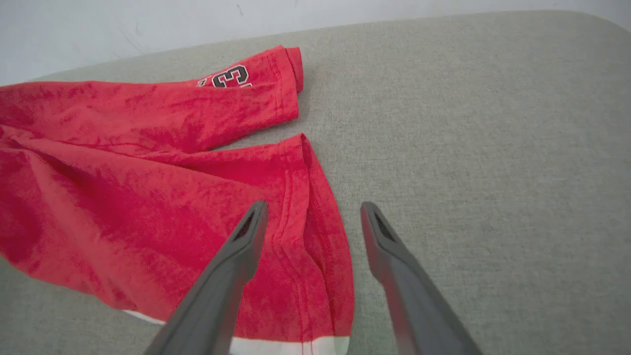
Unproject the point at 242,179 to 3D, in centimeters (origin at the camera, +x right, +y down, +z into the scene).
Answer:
(-5.2, 0.2, 17.8)

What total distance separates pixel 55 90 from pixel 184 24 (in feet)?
1.105

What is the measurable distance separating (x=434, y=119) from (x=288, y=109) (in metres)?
0.122

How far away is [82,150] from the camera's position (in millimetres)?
181

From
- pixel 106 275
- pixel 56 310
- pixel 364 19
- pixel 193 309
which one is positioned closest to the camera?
pixel 193 309

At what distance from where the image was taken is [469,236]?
0.147 metres

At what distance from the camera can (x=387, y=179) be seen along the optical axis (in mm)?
174

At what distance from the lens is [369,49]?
279 mm

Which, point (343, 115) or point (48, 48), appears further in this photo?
point (48, 48)

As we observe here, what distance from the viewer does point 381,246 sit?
0.085 meters

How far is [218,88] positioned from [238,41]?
0.181m

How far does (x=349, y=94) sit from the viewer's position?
0.759 ft

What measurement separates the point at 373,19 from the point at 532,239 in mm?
446

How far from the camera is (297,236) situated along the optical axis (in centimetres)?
14.4

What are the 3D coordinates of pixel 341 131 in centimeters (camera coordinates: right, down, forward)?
(2.3, -3.7, 20.4)

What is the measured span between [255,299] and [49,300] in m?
0.162

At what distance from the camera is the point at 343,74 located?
0.253 metres

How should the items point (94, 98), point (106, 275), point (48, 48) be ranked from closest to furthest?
point (106, 275) < point (94, 98) < point (48, 48)

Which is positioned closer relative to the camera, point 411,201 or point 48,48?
point 411,201

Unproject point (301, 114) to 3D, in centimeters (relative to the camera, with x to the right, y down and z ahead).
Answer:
(-1.1, -5.7, 22.4)

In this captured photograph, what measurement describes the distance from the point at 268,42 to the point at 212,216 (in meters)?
0.273

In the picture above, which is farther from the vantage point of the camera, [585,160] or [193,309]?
[585,160]

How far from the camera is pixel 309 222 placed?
15.7 cm
